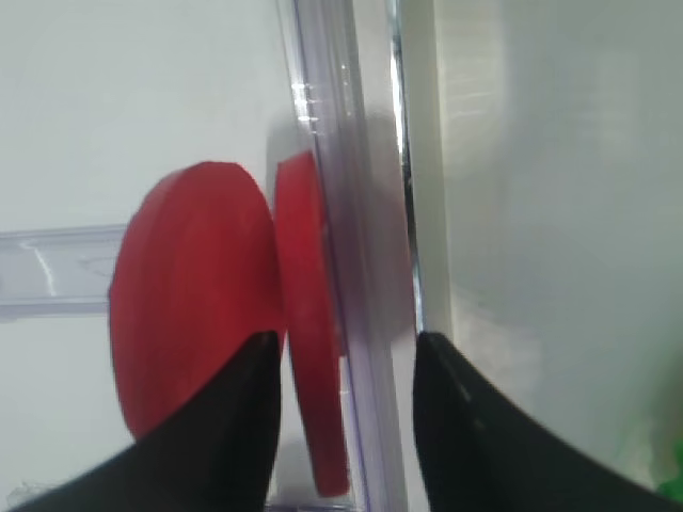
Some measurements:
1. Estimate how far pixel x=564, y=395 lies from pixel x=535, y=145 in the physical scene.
A string stretched from pixel x=535, y=145 to pixel x=564, y=395 would measure 3.4 inches.
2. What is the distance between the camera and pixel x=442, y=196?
Measured from the camera, pixel x=442, y=196 is 6.4 inches away.
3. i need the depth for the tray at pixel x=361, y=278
The estimated depth of the tray at pixel x=361, y=278 from the camera is 7.0 inches.
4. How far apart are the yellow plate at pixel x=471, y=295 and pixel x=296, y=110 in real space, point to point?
I'd need a view that shows the yellow plate, and this one doesn't.
